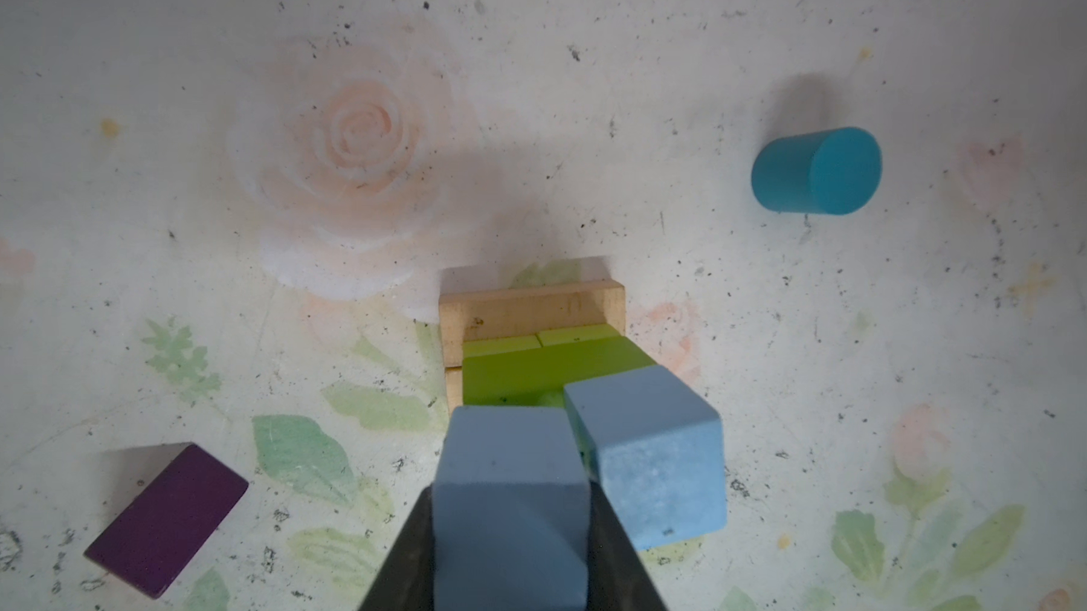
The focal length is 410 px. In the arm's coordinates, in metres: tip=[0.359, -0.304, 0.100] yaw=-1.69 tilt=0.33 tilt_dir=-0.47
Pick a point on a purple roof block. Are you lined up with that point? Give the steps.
Purple roof block: pixel (161, 530)
Going straight down, the gripper lands at: (508, 515)
Offset right in the image: about -0.124 m
Offset up in the image: about -0.045 m
Image right, in the arm's axes = (cos(yaw), sin(yaw)) = (cos(-1.69), sin(-1.69)) = (-0.119, -0.993)
Image up, in the arm's axes = (-sin(yaw), cos(yaw)) = (0.993, -0.119)
Move = offset right * image right + offset up * image up = -0.124 * (-0.119, -0.993) + (-0.045) * (0.993, -0.119) = (-0.030, 0.128) m
New position = tip + move = (0.359, -0.304) + (-0.030, 0.128) = (0.329, -0.176) m
Length of the move = sqrt((-0.030)^2 + 0.128^2) = 0.131 m
Lined up (within 0.02 m)? 0.131 >= 0.02, so no
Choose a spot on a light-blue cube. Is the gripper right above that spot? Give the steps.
Light-blue cube: pixel (648, 429)
Going straight down, the gripper lands at: (508, 515)
Offset right in the image: about 0.032 m
Offset up in the image: about 0.020 m
Image right, in the arm's axes = (cos(yaw), sin(yaw)) = (cos(-1.69), sin(-1.69)) = (-0.119, -0.993)
Image up, in the arm's axes = (-sin(yaw), cos(yaw)) = (0.993, -0.119)
Move = offset right * image right + offset up * image up = 0.032 * (-0.119, -0.993) + 0.020 * (0.993, -0.119) = (0.016, -0.034) m
New position = tip + move = (0.359, -0.304) + (0.016, -0.034) = (0.375, -0.338) m
Length of the move = sqrt(0.016^2 + (-0.034)^2) = 0.038 m
Lined up (within 0.02 m)? 0.038 >= 0.02, so no
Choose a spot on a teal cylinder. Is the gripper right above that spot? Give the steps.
Teal cylinder: pixel (813, 173)
Going straight down, the gripper lands at: (508, 515)
Offset right in the image: about 0.119 m
Offset up in the image: about 0.078 m
Image right, in the arm's axes = (cos(yaw), sin(yaw)) = (cos(-1.69), sin(-1.69)) = (-0.119, -0.993)
Image up, in the arm's axes = (-sin(yaw), cos(yaw)) = (0.993, -0.119)
Move = offset right * image right + offset up * image up = 0.119 * (-0.119, -0.993) + 0.078 * (0.993, -0.119) = (0.063, -0.127) m
New position = tip + move = (0.359, -0.304) + (0.063, -0.127) = (0.422, -0.431) m
Length of the move = sqrt(0.063^2 + (-0.127)^2) = 0.142 m
Lined up (within 0.02 m)? 0.142 >= 0.02, so no
